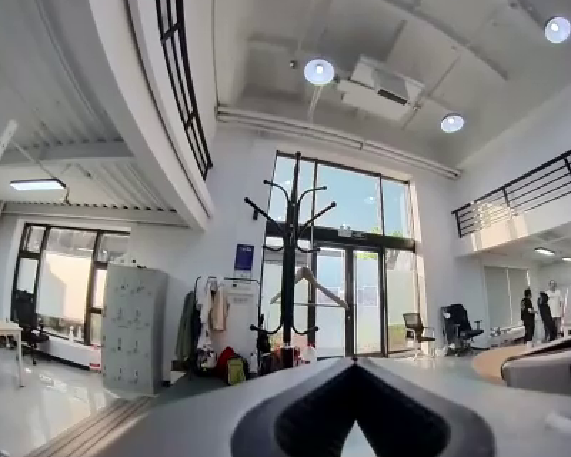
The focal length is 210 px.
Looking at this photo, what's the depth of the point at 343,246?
roughly 422.5 cm

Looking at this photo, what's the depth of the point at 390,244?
roughly 431.3 cm

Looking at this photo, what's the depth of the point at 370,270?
roughly 417.7 cm

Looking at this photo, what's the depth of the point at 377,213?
roughly 454.9 cm

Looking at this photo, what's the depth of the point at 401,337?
roughly 373.3 cm

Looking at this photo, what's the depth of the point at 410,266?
roughly 427.8 cm

